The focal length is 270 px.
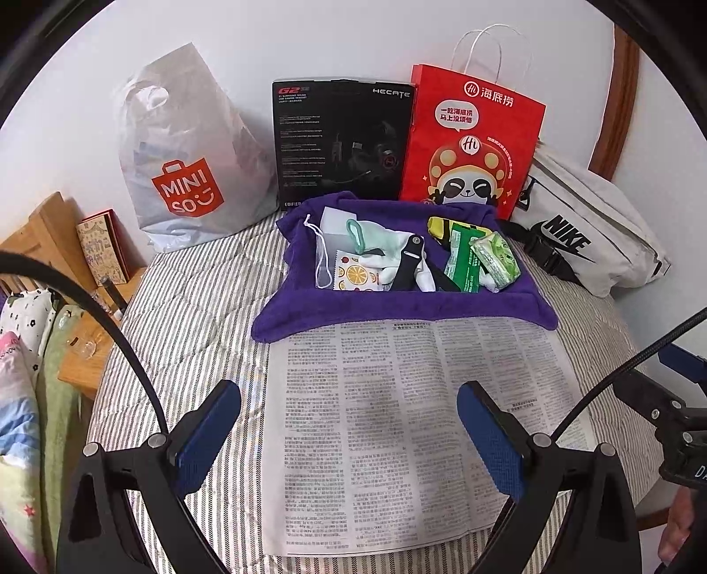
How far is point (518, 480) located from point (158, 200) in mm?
460

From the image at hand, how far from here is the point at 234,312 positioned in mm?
317

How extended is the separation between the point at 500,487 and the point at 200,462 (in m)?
0.100

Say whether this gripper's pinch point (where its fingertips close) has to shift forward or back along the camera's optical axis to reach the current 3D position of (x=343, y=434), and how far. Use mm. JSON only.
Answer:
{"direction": "forward", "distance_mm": 99}

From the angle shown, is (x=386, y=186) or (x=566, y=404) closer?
(x=566, y=404)

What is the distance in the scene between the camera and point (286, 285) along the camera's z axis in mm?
298

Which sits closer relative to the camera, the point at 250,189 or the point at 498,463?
the point at 498,463

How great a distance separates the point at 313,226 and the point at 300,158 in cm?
14.0

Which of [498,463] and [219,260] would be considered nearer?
[498,463]

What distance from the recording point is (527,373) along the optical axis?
0.889ft

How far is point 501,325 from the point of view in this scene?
0.317 meters

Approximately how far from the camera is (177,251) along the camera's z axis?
38.9cm

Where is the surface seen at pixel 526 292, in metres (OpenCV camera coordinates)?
(0.240, -0.018, 0.311)

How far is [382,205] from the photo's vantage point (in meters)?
0.425

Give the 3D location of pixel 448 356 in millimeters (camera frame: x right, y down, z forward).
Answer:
(113, 57, 289)

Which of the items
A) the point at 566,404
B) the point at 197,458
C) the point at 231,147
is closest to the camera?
the point at 197,458

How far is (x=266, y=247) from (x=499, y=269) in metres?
0.341

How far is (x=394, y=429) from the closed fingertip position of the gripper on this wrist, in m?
0.138

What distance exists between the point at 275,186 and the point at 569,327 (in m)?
0.543

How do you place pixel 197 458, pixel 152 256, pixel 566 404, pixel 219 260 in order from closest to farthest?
pixel 197 458 < pixel 566 404 < pixel 219 260 < pixel 152 256

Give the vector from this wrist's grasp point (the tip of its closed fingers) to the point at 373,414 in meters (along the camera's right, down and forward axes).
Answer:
(0.023, 0.068, 0.113)

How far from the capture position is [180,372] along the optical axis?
25.8cm

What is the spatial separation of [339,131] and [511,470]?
43.3cm

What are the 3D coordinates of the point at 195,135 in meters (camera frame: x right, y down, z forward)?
(-0.185, -0.205, 0.239)

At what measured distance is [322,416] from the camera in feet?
0.790

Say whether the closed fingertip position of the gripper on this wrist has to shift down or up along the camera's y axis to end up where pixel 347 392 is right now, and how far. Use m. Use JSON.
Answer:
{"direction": "down", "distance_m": 0.050}

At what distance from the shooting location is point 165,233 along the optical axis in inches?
14.15
